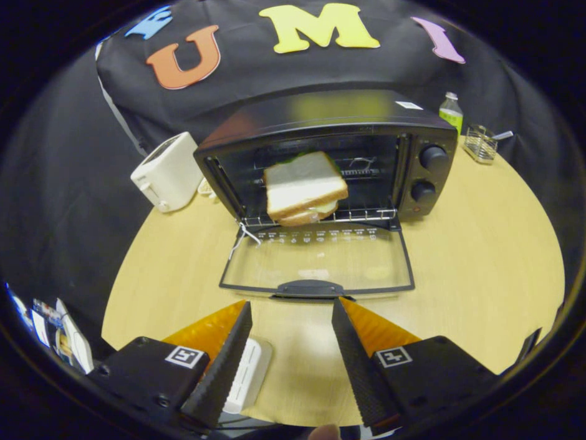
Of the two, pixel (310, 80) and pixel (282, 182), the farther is pixel (310, 80).
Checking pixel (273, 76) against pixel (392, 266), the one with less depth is pixel (392, 266).
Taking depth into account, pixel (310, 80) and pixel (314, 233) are 56 cm apart.
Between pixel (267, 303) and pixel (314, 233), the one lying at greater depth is pixel (314, 233).
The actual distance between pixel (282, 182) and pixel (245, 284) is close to 18 cm.
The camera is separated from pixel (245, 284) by 28 cm.
